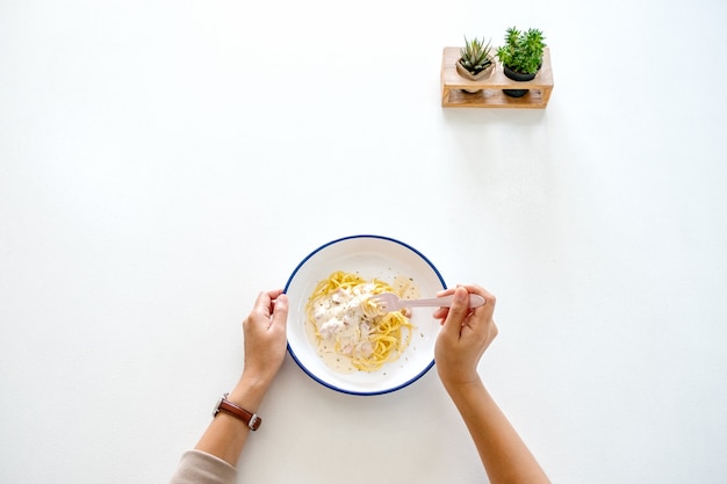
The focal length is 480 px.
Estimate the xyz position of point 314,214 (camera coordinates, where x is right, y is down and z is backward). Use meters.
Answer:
(-0.12, -0.07, -1.19)

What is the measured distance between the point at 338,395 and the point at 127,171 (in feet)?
2.60

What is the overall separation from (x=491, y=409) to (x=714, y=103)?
1.00 metres

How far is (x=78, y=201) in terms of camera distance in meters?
1.23

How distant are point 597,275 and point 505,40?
612 millimetres

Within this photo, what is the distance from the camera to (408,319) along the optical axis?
1063 mm

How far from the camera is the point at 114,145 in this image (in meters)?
1.28

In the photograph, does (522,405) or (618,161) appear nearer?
(522,405)

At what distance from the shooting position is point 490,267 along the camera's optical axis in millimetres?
1131

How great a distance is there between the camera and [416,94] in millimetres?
1299

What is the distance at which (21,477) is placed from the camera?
101cm

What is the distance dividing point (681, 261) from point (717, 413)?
337mm

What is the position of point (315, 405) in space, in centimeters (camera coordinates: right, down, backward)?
(-10, 35, -103)

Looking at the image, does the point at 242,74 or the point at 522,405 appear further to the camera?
the point at 242,74

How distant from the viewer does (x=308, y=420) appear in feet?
3.35

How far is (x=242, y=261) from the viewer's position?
1.16 meters

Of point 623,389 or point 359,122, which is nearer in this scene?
point 623,389

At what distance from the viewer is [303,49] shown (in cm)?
136

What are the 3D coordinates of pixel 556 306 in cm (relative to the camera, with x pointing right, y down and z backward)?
(44, 15, -110)

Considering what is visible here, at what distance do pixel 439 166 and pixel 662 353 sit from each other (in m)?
0.66

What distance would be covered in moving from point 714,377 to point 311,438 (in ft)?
2.88
